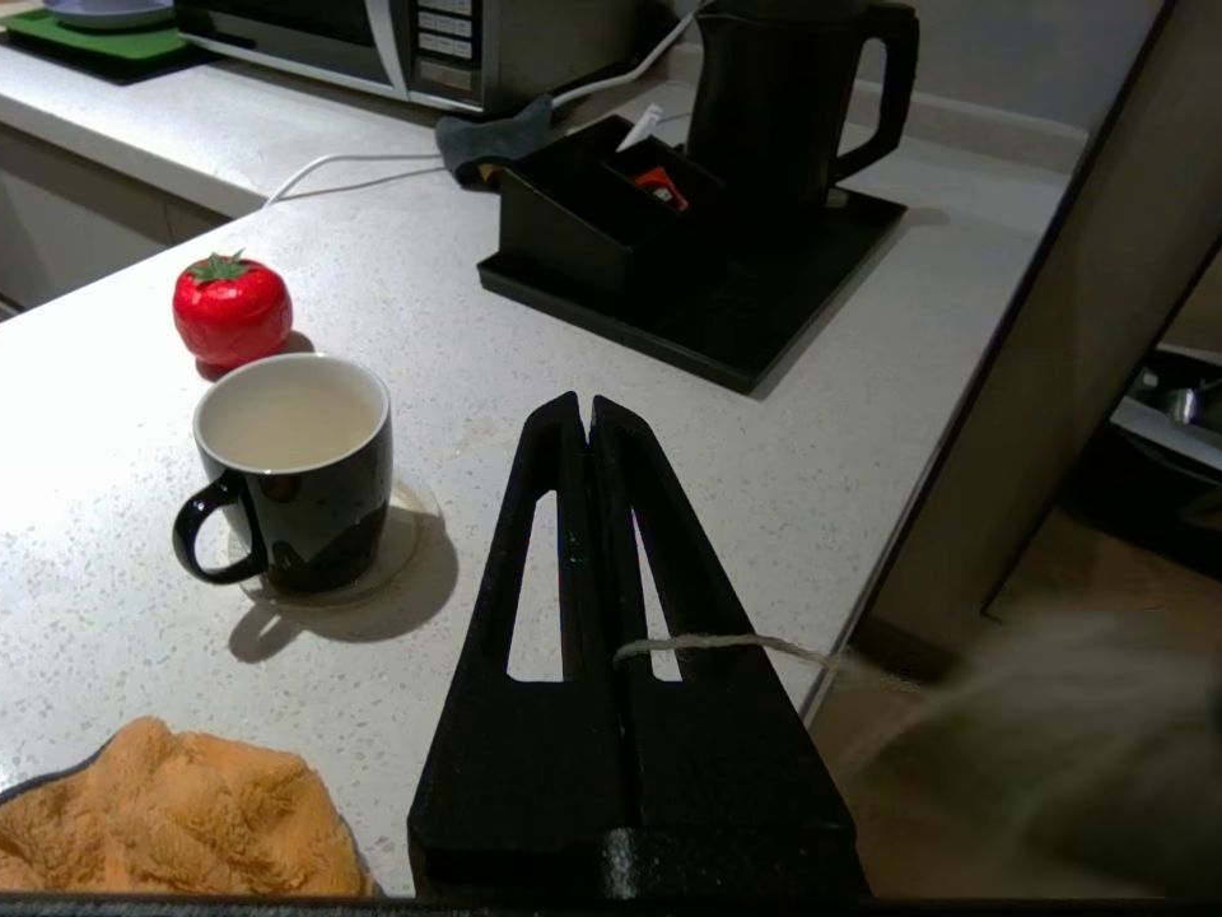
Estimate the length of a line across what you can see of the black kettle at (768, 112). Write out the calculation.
True size: about 19.1 cm
Edge pixels: (693, 112), (906, 112)
Apparent size = 906 - 693 = 213 px
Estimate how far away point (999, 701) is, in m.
1.320
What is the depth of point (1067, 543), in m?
1.595
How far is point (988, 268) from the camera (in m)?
0.739
